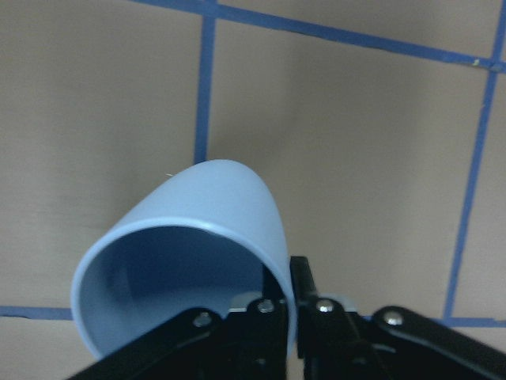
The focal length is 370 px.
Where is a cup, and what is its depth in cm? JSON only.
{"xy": [160, 277], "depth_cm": 19.2}
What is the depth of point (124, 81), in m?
0.264
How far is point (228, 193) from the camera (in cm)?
16.6
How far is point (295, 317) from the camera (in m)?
0.125
